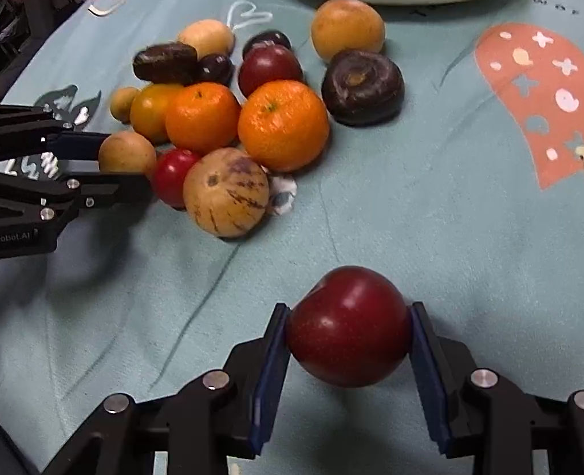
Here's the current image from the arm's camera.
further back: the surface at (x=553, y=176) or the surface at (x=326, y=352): the surface at (x=553, y=176)
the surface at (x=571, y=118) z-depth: 148 mm
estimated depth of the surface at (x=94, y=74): 289 mm
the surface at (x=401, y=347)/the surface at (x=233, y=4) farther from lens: the surface at (x=233, y=4)
